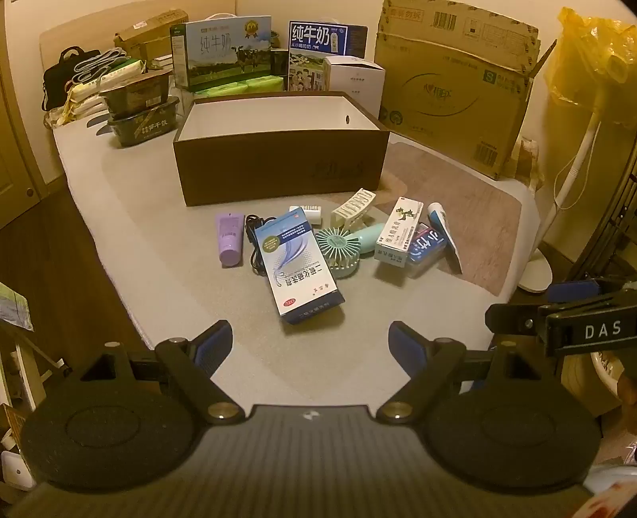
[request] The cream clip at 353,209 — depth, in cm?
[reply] ~41.6 cm
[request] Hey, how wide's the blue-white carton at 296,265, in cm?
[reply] ~6.4 cm
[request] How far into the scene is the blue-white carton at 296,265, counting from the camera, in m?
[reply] ~0.317 m
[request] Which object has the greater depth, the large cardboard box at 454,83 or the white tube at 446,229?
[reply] the large cardboard box
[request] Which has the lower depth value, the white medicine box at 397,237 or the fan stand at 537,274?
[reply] the white medicine box
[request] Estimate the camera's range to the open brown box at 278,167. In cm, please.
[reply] ~45.4 cm
